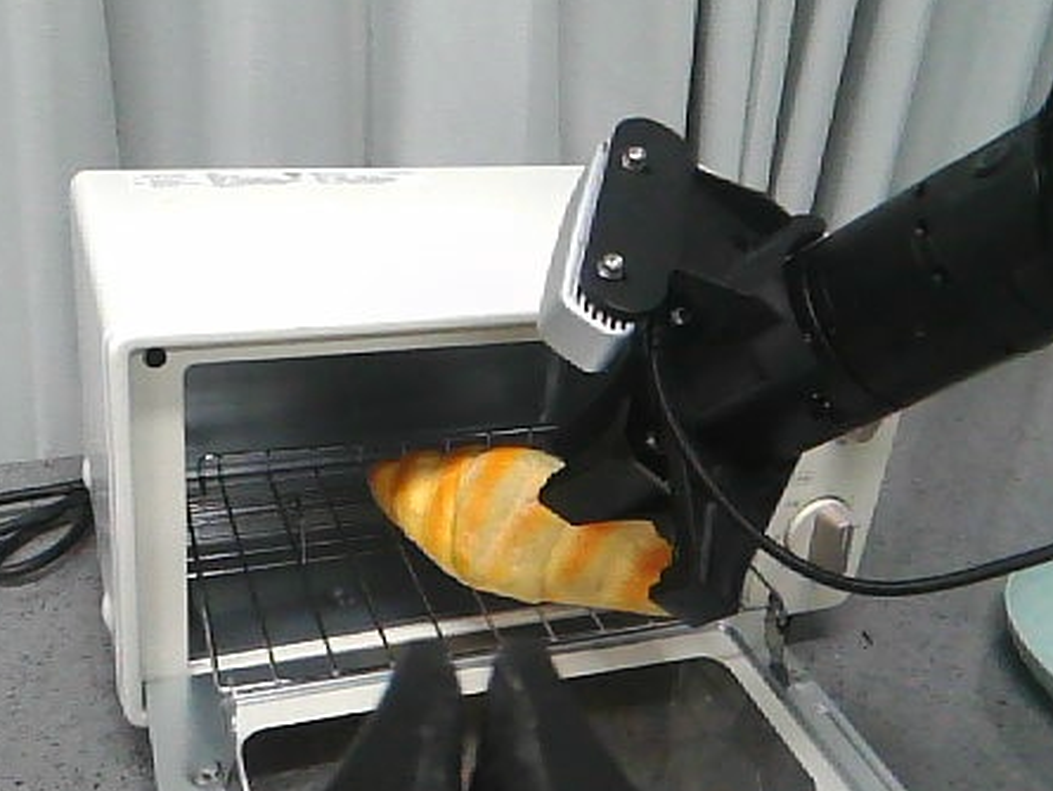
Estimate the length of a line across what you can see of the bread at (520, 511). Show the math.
Physical span ~ 6.3 cm
Edges: (511, 594), (527, 448)
Span in the image = sqrt((527 - 511)**2 + (594 - 448)**2) = 147 px
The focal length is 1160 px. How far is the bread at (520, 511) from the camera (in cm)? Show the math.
Depth = focal length * physical span / span in the image = 1160 * 6.3 / 147 = 49.7 cm
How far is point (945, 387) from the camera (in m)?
0.324
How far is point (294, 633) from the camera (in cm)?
51.9
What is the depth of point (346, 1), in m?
0.692
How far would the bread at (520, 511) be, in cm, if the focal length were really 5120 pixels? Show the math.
Depth = focal length * physical span / span in the image = 5120 * 6.3 / 147 = 219.4 cm
